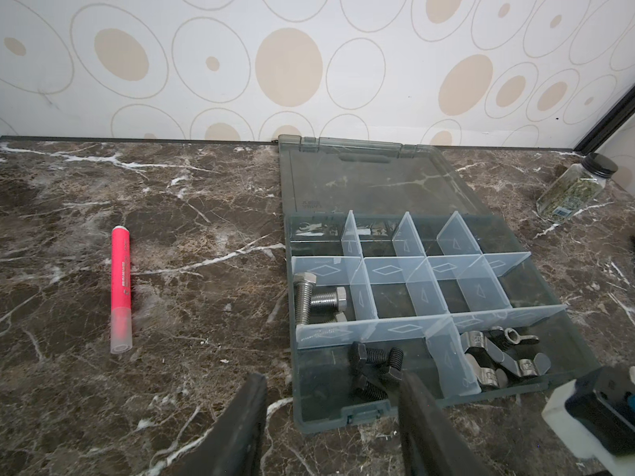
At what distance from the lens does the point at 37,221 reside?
317 millimetres

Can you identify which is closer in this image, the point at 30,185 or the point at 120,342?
the point at 120,342

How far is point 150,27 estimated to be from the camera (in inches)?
13.98

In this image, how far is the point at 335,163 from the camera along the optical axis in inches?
17.81

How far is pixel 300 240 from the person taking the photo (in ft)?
1.115

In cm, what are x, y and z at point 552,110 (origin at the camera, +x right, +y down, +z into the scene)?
(52.7, -26.8, 56.8)

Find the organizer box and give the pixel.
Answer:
(321, 421)

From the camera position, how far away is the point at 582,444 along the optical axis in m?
0.155

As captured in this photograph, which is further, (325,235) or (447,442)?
(325,235)

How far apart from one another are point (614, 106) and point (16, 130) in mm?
1153

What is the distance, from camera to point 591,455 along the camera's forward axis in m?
0.152

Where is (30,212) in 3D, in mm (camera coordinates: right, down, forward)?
(-326, -27, 323)

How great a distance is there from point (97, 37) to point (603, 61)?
34.12 inches

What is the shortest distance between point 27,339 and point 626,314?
68.9cm

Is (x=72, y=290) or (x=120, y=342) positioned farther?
(x=72, y=290)

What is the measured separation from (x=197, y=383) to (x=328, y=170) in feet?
1.058

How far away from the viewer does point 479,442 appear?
239 millimetres

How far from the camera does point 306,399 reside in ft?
0.796
